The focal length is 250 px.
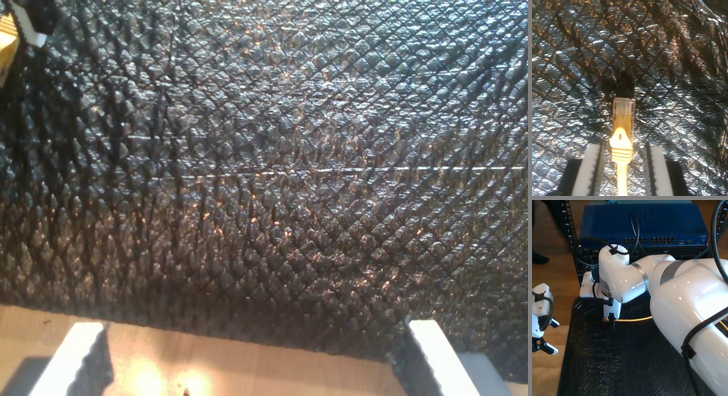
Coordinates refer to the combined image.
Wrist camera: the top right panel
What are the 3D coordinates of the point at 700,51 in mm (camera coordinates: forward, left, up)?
(137, -39, 26)

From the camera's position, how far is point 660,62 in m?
0.136

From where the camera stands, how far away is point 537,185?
0.154m

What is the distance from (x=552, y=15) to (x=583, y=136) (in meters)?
0.069

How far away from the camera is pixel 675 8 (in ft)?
0.420

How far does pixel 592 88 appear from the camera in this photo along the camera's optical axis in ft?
0.450

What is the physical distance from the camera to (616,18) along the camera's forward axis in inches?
4.96

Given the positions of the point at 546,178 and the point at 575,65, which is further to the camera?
the point at 546,178

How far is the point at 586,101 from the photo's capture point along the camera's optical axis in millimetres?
140

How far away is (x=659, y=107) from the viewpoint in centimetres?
14.6

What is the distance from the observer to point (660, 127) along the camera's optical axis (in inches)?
5.92

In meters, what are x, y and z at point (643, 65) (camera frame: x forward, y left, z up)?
(0.136, -0.007, 0.018)

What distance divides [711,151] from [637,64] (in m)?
0.075

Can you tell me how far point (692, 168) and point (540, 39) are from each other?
0.120m

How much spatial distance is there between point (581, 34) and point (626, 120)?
0.050 meters

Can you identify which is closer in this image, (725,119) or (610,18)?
(610,18)
